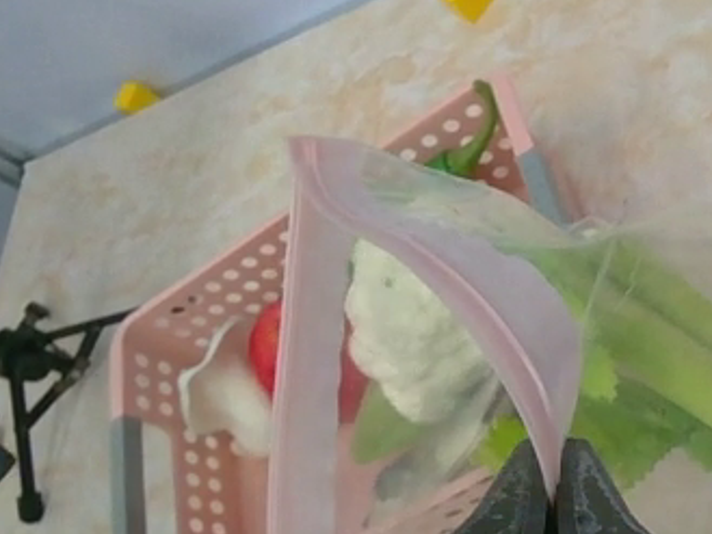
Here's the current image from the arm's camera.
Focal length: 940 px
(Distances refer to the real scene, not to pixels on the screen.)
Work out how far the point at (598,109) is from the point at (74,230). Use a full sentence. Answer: Going straight from the point at (598,109) to the point at (74,230) covers 20.2 inches.
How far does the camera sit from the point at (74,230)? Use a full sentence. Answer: The distance between the lens and the point at (74,230) is 34.9 inches.
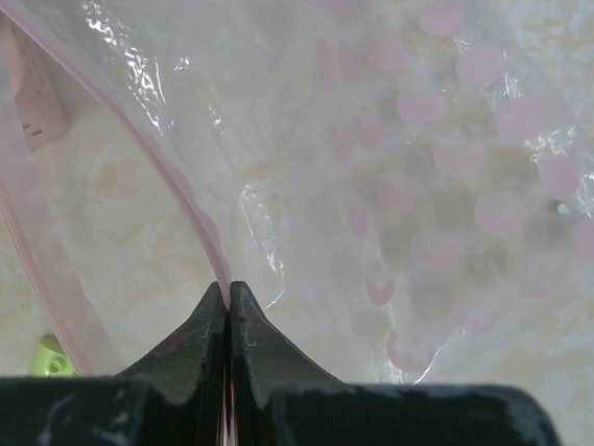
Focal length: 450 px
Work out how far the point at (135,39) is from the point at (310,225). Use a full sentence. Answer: Going straight from the point at (135,39) to the point at (310,225) covers 7.1 inches.
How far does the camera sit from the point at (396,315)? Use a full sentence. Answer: The distance between the lens and the point at (396,315) is 12.0 inches.
